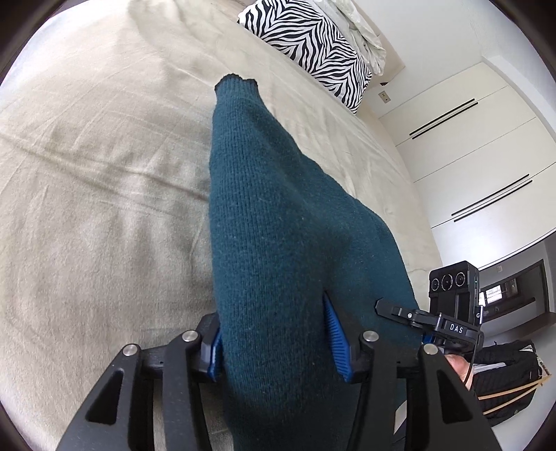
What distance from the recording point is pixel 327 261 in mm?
132

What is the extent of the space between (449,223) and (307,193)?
2.03 m

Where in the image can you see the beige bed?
(87, 173)

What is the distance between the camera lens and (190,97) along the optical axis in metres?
0.15

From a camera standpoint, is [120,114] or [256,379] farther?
[120,114]

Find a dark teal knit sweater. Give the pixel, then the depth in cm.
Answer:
(278, 226), 9.3 cm

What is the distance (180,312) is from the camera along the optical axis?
9.6 cm

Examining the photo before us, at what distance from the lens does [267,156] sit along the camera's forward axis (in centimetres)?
11.0

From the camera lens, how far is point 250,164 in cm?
10.0

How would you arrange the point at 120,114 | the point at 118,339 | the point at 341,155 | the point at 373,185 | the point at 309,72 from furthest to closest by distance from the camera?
the point at 309,72 → the point at 373,185 → the point at 341,155 → the point at 120,114 → the point at 118,339

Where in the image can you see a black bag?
[504,382]

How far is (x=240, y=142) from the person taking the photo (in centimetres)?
10.5

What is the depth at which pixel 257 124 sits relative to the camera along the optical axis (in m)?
0.12

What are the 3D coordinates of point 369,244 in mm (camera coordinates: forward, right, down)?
(201, 92, 5)

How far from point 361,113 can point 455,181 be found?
4.439 ft

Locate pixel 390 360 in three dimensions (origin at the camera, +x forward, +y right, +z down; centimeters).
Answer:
(5.8, 3.9, 4.2)

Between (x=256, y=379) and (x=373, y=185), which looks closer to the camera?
(x=256, y=379)

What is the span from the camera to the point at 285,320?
81mm

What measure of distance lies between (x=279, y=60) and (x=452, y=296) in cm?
60.6

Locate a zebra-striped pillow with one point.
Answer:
(313, 45)

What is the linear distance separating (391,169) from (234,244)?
807 millimetres
